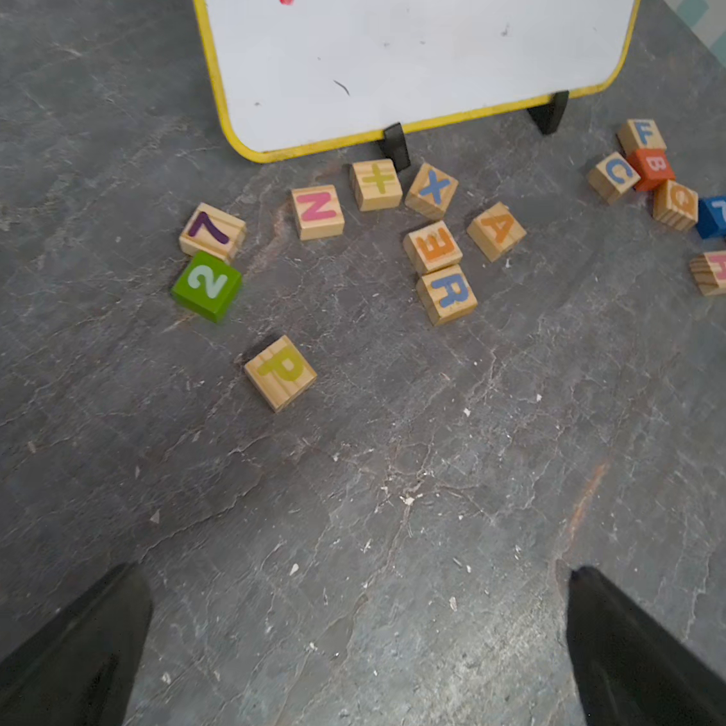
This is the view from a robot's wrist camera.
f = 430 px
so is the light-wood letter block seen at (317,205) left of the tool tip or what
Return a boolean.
true
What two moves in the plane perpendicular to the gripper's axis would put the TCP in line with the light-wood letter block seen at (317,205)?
24 millimeters left, 38 millimeters up
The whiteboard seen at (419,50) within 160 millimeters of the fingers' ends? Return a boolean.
false
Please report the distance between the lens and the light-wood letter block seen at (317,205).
approximately 286 millimeters
